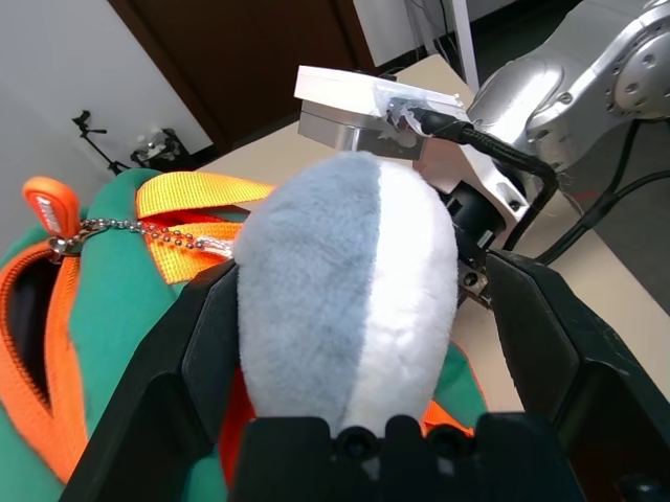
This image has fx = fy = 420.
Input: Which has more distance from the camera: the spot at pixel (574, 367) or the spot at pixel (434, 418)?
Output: spot at pixel (434, 418)
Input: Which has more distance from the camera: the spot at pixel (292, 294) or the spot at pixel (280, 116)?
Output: spot at pixel (280, 116)
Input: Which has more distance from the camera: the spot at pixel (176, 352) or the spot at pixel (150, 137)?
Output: spot at pixel (150, 137)
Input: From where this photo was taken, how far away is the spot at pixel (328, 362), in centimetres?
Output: 9.5
